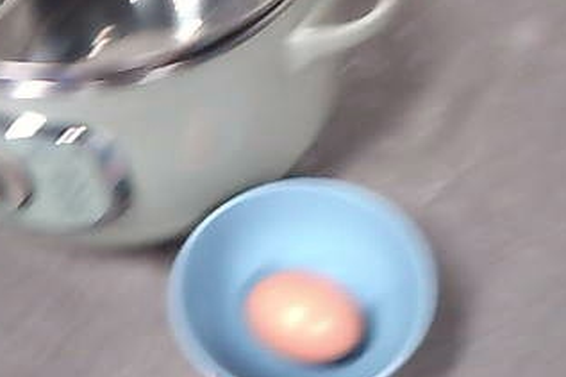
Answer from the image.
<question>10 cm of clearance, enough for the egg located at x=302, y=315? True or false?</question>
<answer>true</answer>
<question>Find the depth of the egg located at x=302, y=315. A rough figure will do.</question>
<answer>0.39 m</answer>
